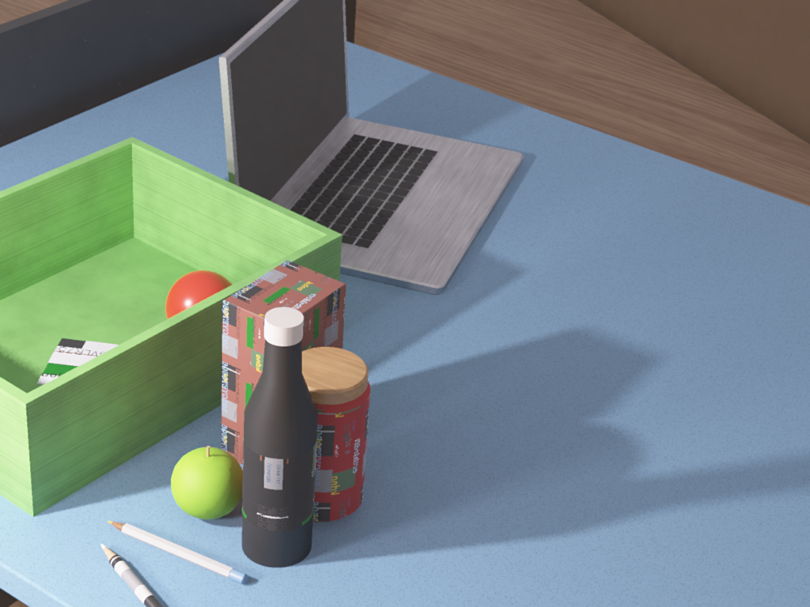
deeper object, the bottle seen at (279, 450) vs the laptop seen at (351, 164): The laptop
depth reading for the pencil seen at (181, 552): 1.35 meters
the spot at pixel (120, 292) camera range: 1.70 meters
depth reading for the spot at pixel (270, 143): 1.83 meters
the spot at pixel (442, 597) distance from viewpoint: 1.34 meters
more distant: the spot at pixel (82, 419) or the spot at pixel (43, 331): The spot at pixel (43, 331)
